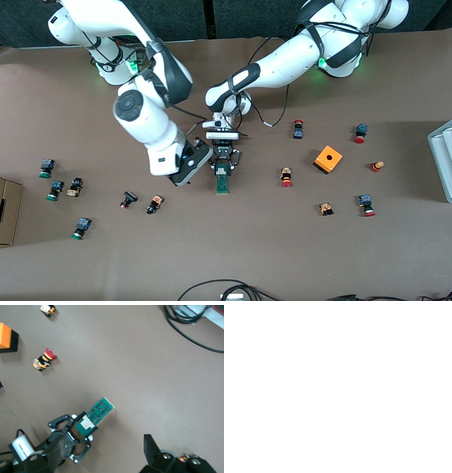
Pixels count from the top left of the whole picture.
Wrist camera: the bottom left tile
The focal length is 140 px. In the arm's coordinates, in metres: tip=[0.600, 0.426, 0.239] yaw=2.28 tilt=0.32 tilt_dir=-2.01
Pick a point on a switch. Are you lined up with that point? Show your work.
Switch: at (98, 415)
Where the gripper would land: (119, 423)
Error right in the image ≈ -0.054 m
Error up in the image ≈ 0.026 m
Image right, in the arm's axes = (cos(yaw), sin(yaw)) = (cos(2.28), sin(2.28)) = (-0.651, 0.759)
Image up, in the arm's axes = (-sin(yaw), cos(yaw)) = (-0.759, -0.651)
Move = error right × image right + error up × image up = -0.054 × (-0.651, 0.759) + 0.026 × (-0.759, -0.651) = (0.015, -0.058) m
New position = tip + move = (0.600, 0.426) + (0.015, -0.058) = (0.615, 0.368) m
Length of the move = √(0.015² + (-0.058)²) = 0.060 m
Lined up (within 0.02 m)? 0.060 ≥ 0.02, so no
